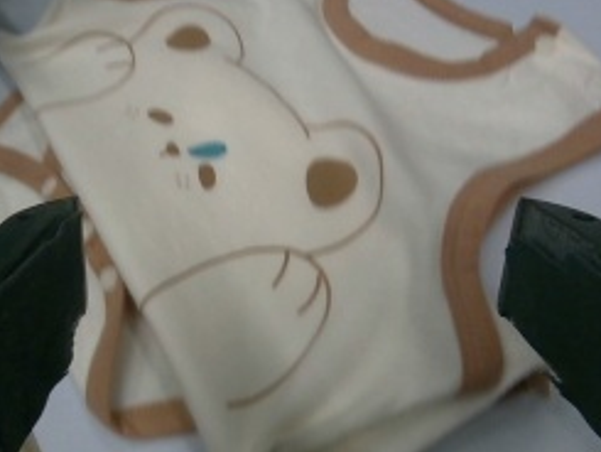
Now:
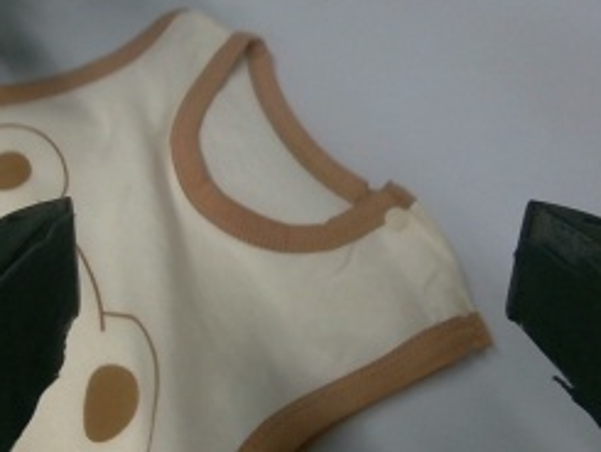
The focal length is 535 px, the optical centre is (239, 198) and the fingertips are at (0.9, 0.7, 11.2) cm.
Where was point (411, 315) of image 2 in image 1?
[574, 108]
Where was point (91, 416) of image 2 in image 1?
[316, 192]
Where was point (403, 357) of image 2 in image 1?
[574, 135]
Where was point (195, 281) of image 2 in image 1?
[377, 103]
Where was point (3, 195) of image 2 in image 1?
[190, 56]
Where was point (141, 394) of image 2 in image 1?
[359, 172]
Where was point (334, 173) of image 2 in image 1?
[477, 22]
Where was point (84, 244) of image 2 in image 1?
[275, 84]
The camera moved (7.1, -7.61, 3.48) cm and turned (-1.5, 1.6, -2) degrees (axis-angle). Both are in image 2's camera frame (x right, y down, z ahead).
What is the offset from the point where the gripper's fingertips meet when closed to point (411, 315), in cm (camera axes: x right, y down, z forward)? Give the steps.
In image 1: (574, 108)
Lens distortion: small
Without the rotation = (574, 108) rotated by (1.5, -1.6, 2) degrees = (558, 107)
Disparity in y = 107 - 315 = -208 px
Pixels from centre = 107 - 198 = -91 px
Depth = (focal length * move down - pixels from centre * move ahead) / disparity = (535 * (-7.61) - (-91) * 3.48) / (-208) = (-4071.35 - (-316.68)) / (-208) = -3754.67 / (-208) = 18.1 cm
Right of the camera = (x - centre x) * depth / focal length = (411 - 239) * 18.1 / 535 = 5.8 cm
Down from the camera = (y - centre y) * depth / focal length = (315 - 198) * 18.1 / 535 = 4.0 cm
From the fingertips = (right, down, depth) - fingertips = (5.8, 4.0, 18.1) - (0.9, 0.7, 11.2) = (4.9, 3.3, 6.9) cm
Between the fingers? no
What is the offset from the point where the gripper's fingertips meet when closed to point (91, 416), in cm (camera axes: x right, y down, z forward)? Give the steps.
In image 1: (316, 192)
Lens distortion: small
Without the rotation = (316, 192) rotated by (1.5, -1.6, 2) degrees = (301, 180)
Disparity in y = 180 - 416 = -236 px
Pixels from centre = 180 - 198 = -18 px
Depth = (focal length * move down - pixels from centre * move ahead) / disparity = (535 * (-7.61) - (-18) * 3.48) / (-236) = (-4071.35 - (-62.64)) / (-236) = -4008.71 / (-236) = 17.0 cm
Right of the camera = (x - centre x) * depth / focal length = (91 - 239) * 17.0 / 535 = -4.7 cm
Down from the camera = (y - centre y) * depth / focal length = (416 - 198) * 17.0 / 535 = 6.9 cm
From the fingertips = (right, down, depth) - fingertips = (-4.7, 6.9, 17.0) - (0.9, 0.7, 11.2) = (-5.6, 6.2, 5.8) cm
Between the fingers? no
